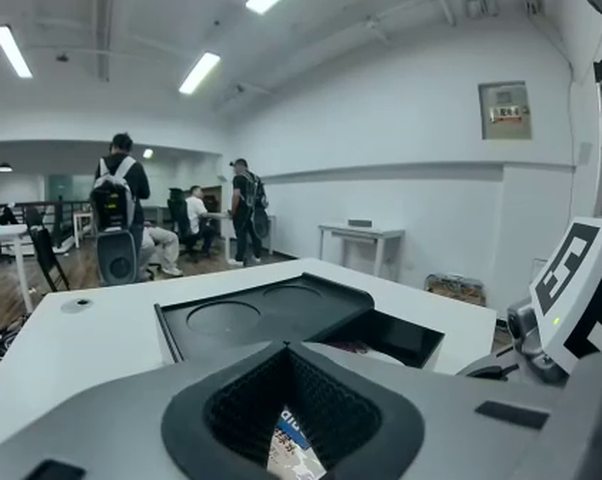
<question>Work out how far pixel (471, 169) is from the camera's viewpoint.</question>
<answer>I'd say 1.72 meters.</answer>
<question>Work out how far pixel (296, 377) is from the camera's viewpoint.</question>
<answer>I'd say 0.09 meters.</answer>
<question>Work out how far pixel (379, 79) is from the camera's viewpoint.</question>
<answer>I'd say 2.13 meters.</answer>
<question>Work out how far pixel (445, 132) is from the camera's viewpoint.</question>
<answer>I'd say 1.79 meters.</answer>
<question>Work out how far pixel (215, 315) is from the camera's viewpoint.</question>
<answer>I'd say 0.23 meters.</answer>
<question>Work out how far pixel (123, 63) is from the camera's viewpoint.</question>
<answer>I'd say 2.25 meters.</answer>
